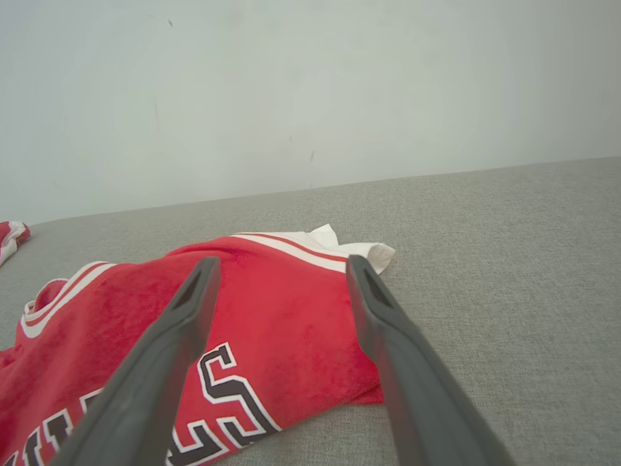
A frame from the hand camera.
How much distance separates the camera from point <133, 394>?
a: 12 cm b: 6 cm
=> b: 6 cm
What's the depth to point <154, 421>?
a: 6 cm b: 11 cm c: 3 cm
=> a: 6 cm
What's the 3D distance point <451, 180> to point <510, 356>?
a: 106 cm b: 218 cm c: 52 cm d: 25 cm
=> d: 25 cm
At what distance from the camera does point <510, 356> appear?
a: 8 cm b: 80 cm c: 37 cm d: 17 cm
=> d: 17 cm
